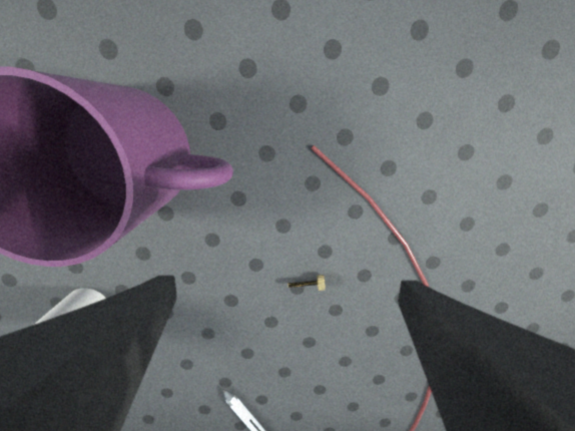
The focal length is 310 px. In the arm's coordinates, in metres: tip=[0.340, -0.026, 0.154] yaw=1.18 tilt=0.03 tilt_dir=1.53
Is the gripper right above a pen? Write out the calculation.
Pen: pixel (252, 424)
Where the gripper would land: (285, 196)
Error right in the image: about -0.027 m
Error up in the image: about -0.219 m
Image right, in the arm's axes = (cos(yaw), sin(yaw)) = (cos(1.18), sin(1.18)) = (0.381, 0.925)
Image up, in the arm's axes = (-sin(yaw), cos(yaw)) = (-0.925, 0.381)
Move = error right * image right + error up * image up = -0.027 * (0.381, 0.925) + (-0.219) * (-0.925, 0.381) = (0.192, -0.108) m
New position = tip + move = (0.340, -0.026) + (0.192, -0.108) = (0.532, -0.134) m
Length of the move = sqrt(0.192^2 + (-0.108)^2) = 0.220 m
Lined up (within 0.02 m)? 0.220 >= 0.02, so no
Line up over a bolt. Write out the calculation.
Bolt: pixel (311, 283)
Where the gripper would land: (285, 196)
Error right in the image: about 0.021 m
Error up in the image: about -0.068 m
Image right, in the arm's axes = (cos(yaw), sin(yaw)) = (cos(1.18), sin(1.18)) = (0.381, 0.925)
Image up, in the arm's axes = (-sin(yaw), cos(yaw)) = (-0.925, 0.381)
Move = error right * image right + error up * image up = 0.021 * (0.381, 0.925) + (-0.068) * (-0.925, 0.381) = (0.071, -0.006) m
New position = tip + move = (0.340, -0.026) + (0.071, -0.006) = (0.411, -0.032) m
Length of the move = sqrt(0.071^2 + (-0.006)^2) = 0.071 m
Lined up before the move (within 0.02 m)? 0.071 >= 0.02, so no
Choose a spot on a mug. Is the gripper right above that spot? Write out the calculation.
Mug: pixel (71, 163)
Where the gripper would land: (285, 196)
Error right in the image: about -0.148 m
Error up in the image: about 0.022 m
Image right, in the arm's axes = (cos(yaw), sin(yaw)) = (cos(1.18), sin(1.18)) = (0.381, 0.925)
Image up, in the arm's axes = (-sin(yaw), cos(yaw)) = (-0.925, 0.381)
Move = error right * image right + error up * image up = -0.148 * (0.381, 0.925) + 0.022 * (-0.925, 0.381) = (-0.077, -0.129) m
New position = tip + move = (0.340, -0.026) + (-0.077, -0.129) = (0.263, -0.155) m
Length of the move = sqrt((-0.077)^2 + (-0.129)^2) = 0.150 m
Lined up (within 0.02 m)? 0.150 >= 0.02, so no
